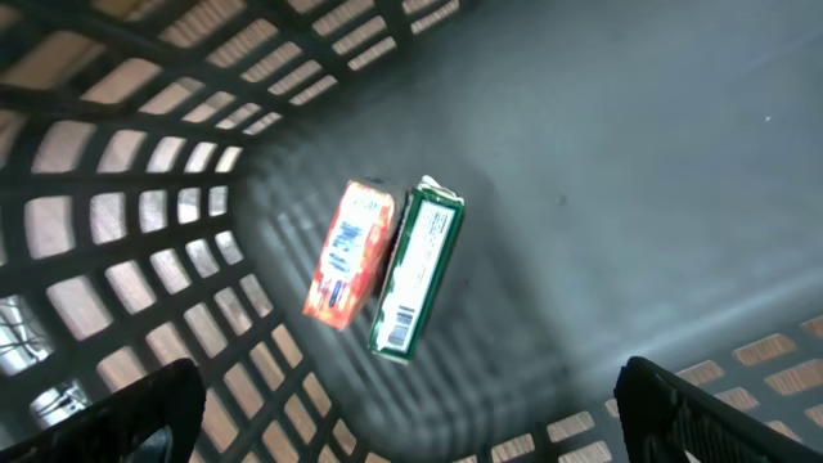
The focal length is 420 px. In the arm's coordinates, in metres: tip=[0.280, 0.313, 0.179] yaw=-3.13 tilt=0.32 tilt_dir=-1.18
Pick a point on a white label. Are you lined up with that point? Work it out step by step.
White label: pixel (413, 274)
Going straight down, the gripper lands at: (440, 262)
Gap right in the picture ≈ -0.014 m
Gap up in the picture ≈ -0.007 m
Picture right, in the arm's axes = (cos(yaw), sin(yaw)) = (cos(-3.13), sin(-3.13)) = (-1.000, -0.012)
Picture up, in the arm's axes = (-sin(yaw), cos(yaw)) = (0.012, -1.000)
Move = gap right · picture right + gap up · picture up = -0.014 · (-1.000, -0.012) + (-0.007) · (0.012, -1.000) = (0.014, 0.007) m
Target = tip + move = (0.280, 0.313) + (0.014, 0.007) = (0.294, 0.320) m
Length of the move = √(0.014² + 0.007²) = 0.016 m
Lined up (within 0.02 m)? 0.016 < 0.02, so yes
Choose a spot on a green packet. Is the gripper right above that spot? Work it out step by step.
Green packet: pixel (432, 216)
Going straight down, the gripper lands at: (440, 262)
Gap right in the picture ≈ -0.005 m
Gap up in the picture ≈ 0.023 m
Picture right, in the arm's axes = (cos(yaw), sin(yaw)) = (cos(-3.13), sin(-3.13)) = (-1.000, -0.012)
Picture up, in the arm's axes = (-sin(yaw), cos(yaw)) = (0.012, -1.000)
Move = gap right · picture right + gap up · picture up = -0.005 · (-1.000, -0.012) + 0.023 · (0.012, -1.000) = (0.005, -0.023) m
Target = tip + move = (0.280, 0.313) + (0.005, -0.023) = (0.285, 0.290) m
Length of the move = √(0.005² + (-0.023)²) = 0.024 m
Lined up (within 0.02 m)? 0.024 ≥ 0.02, so no
